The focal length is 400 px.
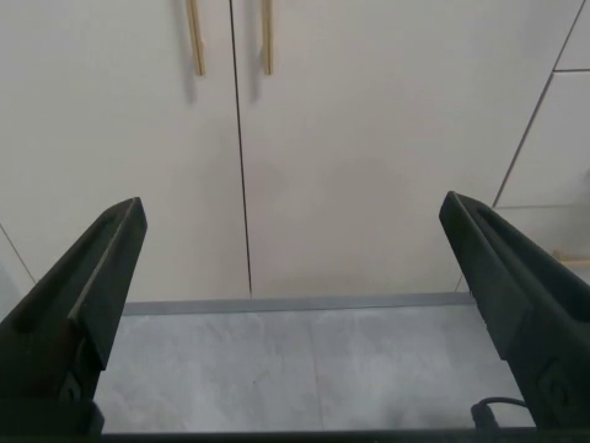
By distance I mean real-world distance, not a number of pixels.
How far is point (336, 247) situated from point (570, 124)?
0.377 meters

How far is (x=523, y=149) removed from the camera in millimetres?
599

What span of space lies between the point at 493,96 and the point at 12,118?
2.055 ft

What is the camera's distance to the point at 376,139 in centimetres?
56.6

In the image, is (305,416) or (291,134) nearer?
(291,134)

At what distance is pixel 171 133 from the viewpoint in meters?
0.528

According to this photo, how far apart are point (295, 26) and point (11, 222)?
0.518 metres

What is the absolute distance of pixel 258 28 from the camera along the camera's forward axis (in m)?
0.456

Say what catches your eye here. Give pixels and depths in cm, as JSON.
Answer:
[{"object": "double cabinet doors", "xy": [242, 148], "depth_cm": 55.3}]

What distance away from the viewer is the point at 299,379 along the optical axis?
2.507 feet

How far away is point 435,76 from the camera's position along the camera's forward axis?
51.5 cm

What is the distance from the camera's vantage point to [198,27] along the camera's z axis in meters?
0.437

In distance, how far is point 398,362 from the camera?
0.801m

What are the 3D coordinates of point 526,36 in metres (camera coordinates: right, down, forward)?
(0.273, -0.219, 0.496)

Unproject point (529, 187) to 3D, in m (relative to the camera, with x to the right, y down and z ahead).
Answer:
(0.361, -0.053, 0.649)

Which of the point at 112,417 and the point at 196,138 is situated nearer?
the point at 196,138

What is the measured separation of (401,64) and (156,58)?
11.61 inches

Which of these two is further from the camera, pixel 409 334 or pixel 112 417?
pixel 409 334
